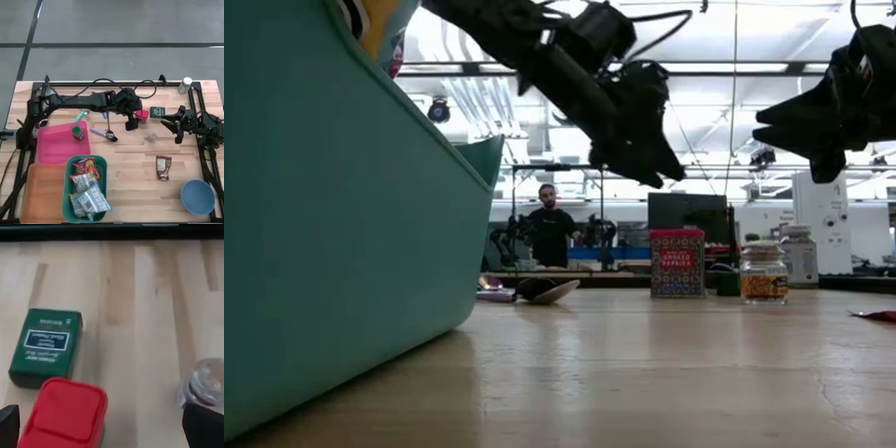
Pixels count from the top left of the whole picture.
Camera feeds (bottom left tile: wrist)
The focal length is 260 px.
What's the depth of the green packet at (45,348) in this frame? Roughly is fine.
Around 25 centimeters

The green packet at (45,348) — how wide is it in reality? Roughly is fine.
Around 6 centimeters

Let me know the length of the green packet at (45,348). Roughly is fine.
Around 8 centimeters

